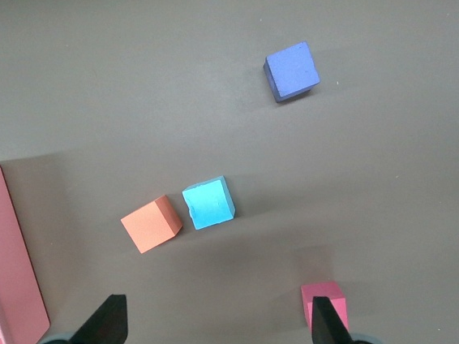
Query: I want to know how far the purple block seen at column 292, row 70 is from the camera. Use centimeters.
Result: 42.7 cm.
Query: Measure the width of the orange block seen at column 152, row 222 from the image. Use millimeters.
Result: 80 mm.
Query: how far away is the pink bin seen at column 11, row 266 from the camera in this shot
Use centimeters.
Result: 48.2 cm.
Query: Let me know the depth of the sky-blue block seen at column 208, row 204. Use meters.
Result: 0.451 m.
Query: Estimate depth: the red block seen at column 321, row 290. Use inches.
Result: 20.0 in.
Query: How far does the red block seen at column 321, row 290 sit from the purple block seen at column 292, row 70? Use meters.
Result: 0.341 m.
